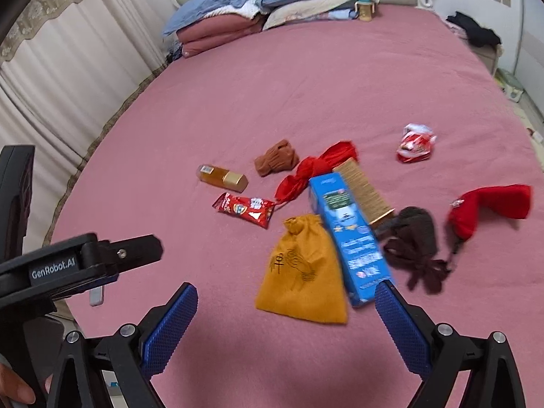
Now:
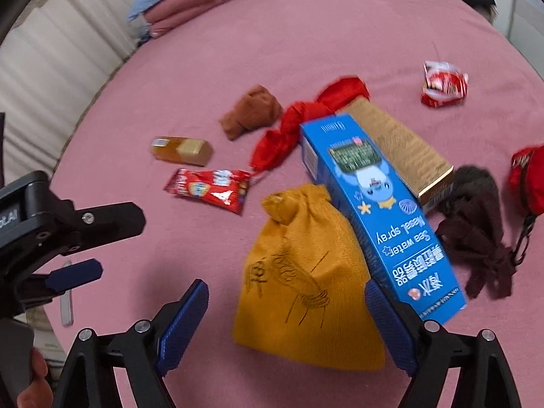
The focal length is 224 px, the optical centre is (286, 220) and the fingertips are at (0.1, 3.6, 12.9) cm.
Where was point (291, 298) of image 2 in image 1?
[295, 274]
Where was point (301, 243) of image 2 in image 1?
[303, 245]
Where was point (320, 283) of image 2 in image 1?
[312, 266]
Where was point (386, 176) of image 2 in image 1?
[354, 212]
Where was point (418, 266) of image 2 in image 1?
[364, 261]
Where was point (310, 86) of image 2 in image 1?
[320, 142]
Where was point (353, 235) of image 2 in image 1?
[332, 242]
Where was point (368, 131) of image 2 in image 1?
[349, 183]
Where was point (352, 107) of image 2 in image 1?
[343, 165]
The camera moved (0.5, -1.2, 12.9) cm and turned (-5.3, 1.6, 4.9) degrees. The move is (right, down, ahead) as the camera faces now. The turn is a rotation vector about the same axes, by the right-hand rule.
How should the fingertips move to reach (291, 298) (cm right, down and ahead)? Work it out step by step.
Same point in image 1: (295, 274)
Lens distortion: small
With the camera's turn undone = (295, 274) rotated by (5.3, -1.6, -4.9) degrees = (292, 252)
Disparity in y = 252 − 298 = -46 px
Pixels from centre = 252 − 220 = 32 px
Depth = (focal length × move down − pixels from centre × move ahead) ÷ disparity = (224 × (-1.2) − 32 × 12.9) ÷ (-46) = (-268.8 − 412.8) ÷ (-46) = -681.6 ÷ (-46) = 14.8 cm
Right of the camera ≈ 0.3 cm
Down from the camera ≈ 5.4 cm
From the fingertips = (right, down, depth) − fingertips = (0.3, 5.4, 14.8) − (0.1, 3.6, 12.9) = (0.2, 1.8, 1.9) cm
Between the fingers? no
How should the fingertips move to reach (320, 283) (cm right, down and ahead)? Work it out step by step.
Same point in image 1: (312, 266)
Lens distortion: too large to triangulate
Estimated depth ≈ 13.0 cm
Right of the camera ≈ 2.1 cm
Down from the camera ≈ 3.8 cm
From the fingertips = (right, down, depth) − fingertips = (2.1, 3.8, 13.0) − (0.1, 3.6, 12.9) = (2.0, 0.2, 0.1) cm
Between the fingers? yes
